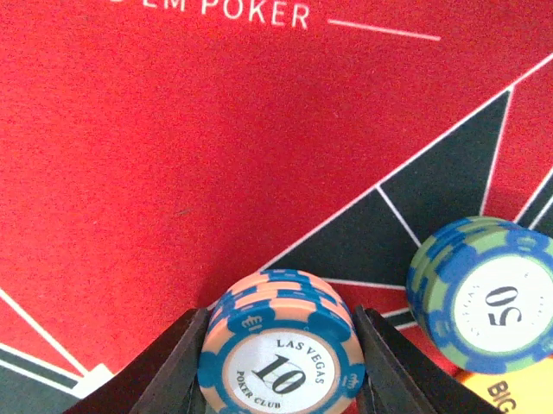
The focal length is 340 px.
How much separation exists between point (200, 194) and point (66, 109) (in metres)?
0.04

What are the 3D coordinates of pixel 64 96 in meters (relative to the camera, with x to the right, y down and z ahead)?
(-0.053, -0.028, 0.084)

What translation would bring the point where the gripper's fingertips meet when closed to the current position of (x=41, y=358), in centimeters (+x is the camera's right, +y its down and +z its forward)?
(-7.0, 1.0, 0.2)

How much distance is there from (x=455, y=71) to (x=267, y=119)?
0.164 ft

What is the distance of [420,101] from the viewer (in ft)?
0.29

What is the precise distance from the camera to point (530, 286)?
84 mm

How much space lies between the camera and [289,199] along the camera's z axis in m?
0.09

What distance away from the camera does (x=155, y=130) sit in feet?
0.28

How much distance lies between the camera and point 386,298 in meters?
0.10

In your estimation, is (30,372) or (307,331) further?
(30,372)

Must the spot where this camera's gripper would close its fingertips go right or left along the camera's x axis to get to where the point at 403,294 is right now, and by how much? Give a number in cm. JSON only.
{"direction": "right", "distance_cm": 3.6}

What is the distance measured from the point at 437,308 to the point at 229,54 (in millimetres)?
82

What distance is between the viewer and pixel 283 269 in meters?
0.09

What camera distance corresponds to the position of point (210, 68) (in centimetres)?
8.4

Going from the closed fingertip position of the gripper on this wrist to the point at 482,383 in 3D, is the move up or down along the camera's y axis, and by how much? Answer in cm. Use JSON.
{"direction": "down", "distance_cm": 1.8}

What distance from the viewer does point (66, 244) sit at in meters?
0.09

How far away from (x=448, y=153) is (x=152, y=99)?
7.9 cm

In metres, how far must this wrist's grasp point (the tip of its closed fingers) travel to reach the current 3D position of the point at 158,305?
0.04

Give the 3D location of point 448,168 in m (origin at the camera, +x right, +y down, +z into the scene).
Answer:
(0.047, -0.010, 0.091)

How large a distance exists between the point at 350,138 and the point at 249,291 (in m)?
0.05

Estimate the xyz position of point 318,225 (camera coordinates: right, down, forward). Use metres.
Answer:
(0.012, 0.005, 0.093)

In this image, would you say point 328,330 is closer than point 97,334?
Yes

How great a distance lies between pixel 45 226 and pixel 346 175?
8.2 centimetres

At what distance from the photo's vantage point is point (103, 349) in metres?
0.10
